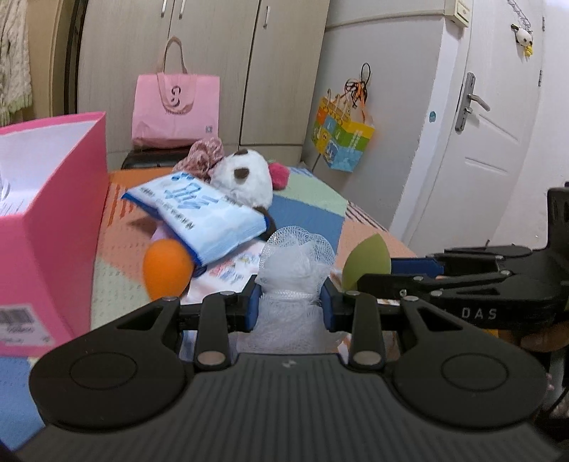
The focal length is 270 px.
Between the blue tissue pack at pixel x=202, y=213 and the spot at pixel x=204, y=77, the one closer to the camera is the blue tissue pack at pixel x=202, y=213.
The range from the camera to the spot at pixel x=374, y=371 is 2 in.
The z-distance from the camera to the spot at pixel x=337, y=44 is 40 in.
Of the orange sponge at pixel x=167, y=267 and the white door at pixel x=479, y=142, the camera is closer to the orange sponge.
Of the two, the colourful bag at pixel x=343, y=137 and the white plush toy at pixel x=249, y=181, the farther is the colourful bag.
